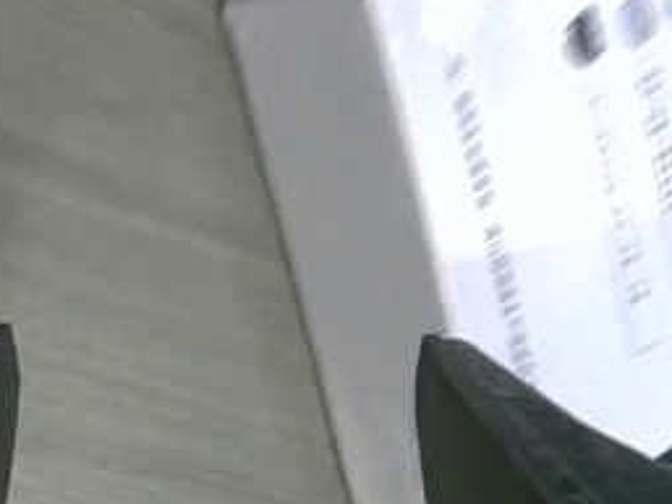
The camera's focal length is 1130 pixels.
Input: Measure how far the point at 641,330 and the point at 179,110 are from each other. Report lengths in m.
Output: My estimate is 0.134 m.
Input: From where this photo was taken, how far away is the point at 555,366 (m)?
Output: The camera is 0.289 m from the point at 555,366.
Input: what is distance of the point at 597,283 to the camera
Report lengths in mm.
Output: It's roughly 295 mm from the lens.
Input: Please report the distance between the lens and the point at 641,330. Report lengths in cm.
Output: 30.6 cm.
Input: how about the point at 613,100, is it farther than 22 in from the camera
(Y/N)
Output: N.
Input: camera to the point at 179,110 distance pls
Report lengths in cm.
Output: Roughly 29.1 cm from the viewpoint.
